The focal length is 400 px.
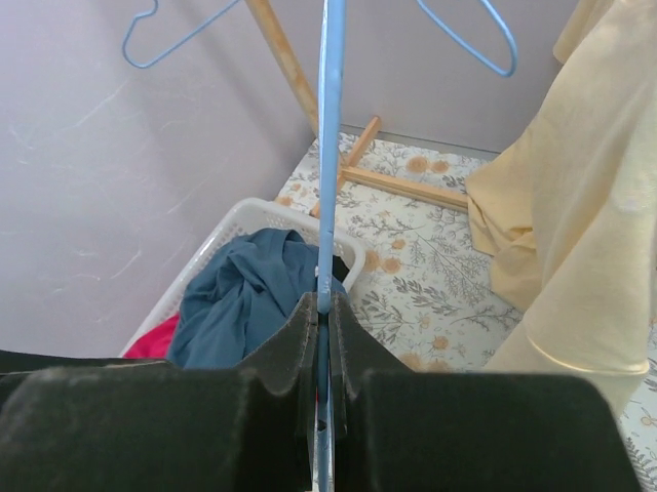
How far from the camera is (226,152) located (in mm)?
713

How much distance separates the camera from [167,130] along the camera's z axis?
612 mm

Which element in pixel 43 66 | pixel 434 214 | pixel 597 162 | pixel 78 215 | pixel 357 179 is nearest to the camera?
pixel 597 162

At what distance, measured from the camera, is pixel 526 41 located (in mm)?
512

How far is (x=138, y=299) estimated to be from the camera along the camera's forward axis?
0.664 meters

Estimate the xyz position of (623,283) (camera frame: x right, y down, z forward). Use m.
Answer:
(0.105, 0.012, 0.142)

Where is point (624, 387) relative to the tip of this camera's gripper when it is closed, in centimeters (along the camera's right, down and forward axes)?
(13.9, 4.5, 3.7)

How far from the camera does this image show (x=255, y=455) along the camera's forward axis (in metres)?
0.042

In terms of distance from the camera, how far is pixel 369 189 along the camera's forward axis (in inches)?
28.58

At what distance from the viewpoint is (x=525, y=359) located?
0.682 ft

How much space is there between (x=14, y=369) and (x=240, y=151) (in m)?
0.619

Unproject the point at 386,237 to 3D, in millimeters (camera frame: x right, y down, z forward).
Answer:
(95, -22, 665)

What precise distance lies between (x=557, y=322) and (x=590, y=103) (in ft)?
0.334

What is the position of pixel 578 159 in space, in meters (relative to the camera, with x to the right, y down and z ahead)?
(0.125, -0.046, 0.200)

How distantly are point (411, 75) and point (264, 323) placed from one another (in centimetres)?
46.4

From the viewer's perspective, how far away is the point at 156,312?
23.98 inches

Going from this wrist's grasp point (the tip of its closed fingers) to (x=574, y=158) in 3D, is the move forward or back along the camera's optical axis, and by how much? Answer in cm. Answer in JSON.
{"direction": "forward", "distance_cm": 5.8}

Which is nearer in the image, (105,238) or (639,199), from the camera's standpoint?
(639,199)

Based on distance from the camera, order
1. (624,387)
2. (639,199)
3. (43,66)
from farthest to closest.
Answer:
(43,66) → (624,387) → (639,199)

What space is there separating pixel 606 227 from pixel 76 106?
1.899 feet

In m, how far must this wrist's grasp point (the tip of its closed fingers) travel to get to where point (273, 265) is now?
0.365

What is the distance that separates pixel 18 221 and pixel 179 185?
22.7 centimetres

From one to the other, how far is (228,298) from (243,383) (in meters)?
0.479

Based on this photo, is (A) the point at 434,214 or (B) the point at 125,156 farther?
(A) the point at 434,214

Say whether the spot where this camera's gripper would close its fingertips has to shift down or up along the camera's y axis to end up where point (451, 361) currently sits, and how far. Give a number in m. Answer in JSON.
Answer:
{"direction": "down", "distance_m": 0.129}

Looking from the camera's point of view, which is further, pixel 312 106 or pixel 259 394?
pixel 312 106

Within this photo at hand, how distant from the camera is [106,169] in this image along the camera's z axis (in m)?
0.557
